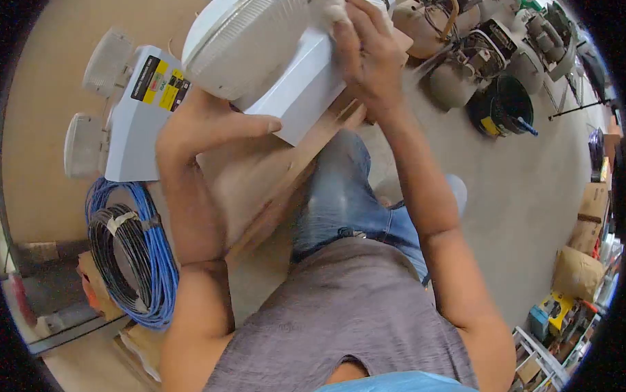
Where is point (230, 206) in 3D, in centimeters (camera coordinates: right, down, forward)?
(-15.4, 1.9, 37.4)

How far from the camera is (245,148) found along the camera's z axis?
0.36 meters

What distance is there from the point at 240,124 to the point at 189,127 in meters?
0.06

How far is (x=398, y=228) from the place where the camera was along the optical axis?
0.48 meters

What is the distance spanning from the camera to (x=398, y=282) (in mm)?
295

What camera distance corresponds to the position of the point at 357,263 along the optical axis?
34.5 centimetres

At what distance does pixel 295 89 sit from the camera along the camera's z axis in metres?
0.21

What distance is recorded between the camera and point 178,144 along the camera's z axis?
181 millimetres

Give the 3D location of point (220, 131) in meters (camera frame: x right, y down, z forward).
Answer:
(-0.092, -0.064, 0.188)

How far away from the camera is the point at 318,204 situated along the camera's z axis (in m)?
0.50

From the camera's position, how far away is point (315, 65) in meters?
0.20

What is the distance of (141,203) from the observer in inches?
14.47

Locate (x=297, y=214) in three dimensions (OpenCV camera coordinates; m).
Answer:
(-0.035, 0.044, 0.495)
